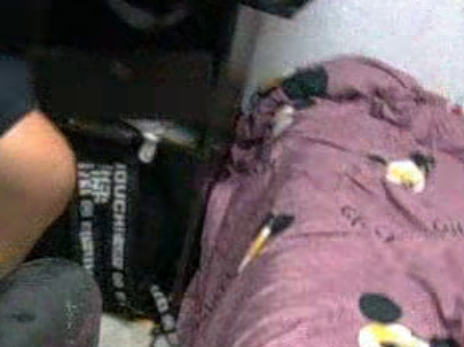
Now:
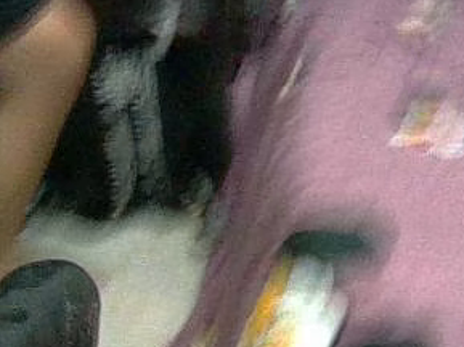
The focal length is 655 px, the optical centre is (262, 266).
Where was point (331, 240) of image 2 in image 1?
out of view
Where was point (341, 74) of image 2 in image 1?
[317, 239]
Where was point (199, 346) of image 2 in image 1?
out of view
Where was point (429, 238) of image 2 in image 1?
out of view
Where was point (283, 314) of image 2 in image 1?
out of view
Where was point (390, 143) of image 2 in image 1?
out of view
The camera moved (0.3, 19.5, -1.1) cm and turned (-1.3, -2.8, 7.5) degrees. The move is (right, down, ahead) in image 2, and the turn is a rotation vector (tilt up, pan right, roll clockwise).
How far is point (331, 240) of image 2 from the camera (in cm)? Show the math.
Match in image 1: out of view, so can't triangulate
Estimated depth ≈ 55.6 cm
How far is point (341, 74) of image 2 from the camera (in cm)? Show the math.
Match in image 1: (317, 239)
Lens distortion: small
Corrected for the turn = (317, 239) rotated by (1.3, 2.8, -7.5) degrees = (344, 215)
Shift in y = 215 - 74 = 141 px
Pixels from centre = 215 - 266 = -51 px
Depth = (focal length · move down - pixels from centre · move ahead) / shift = (655 · 19.5 - (-51) · (-1.1)) / 141 = (12772.5 - 56.1) / 141 = 12716.4 / 141 = 90.2 cm
